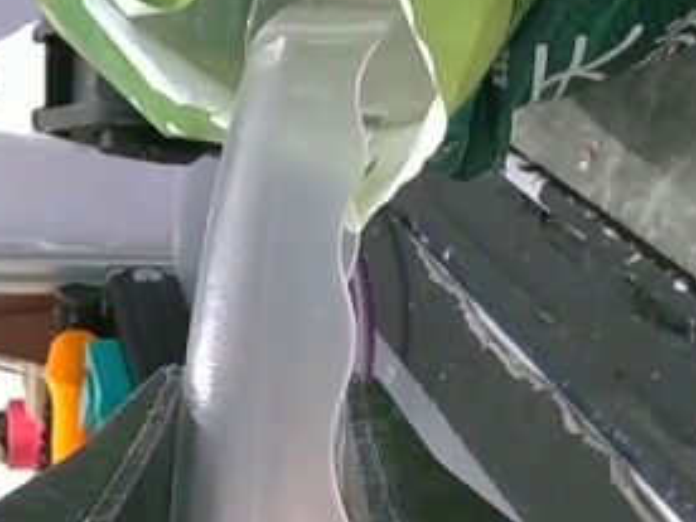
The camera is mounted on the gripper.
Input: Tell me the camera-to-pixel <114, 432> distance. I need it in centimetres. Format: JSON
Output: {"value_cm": 11.0}
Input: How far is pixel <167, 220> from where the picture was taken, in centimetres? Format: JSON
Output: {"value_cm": 87.8}
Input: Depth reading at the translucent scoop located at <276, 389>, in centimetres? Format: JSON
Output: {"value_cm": 12.6}
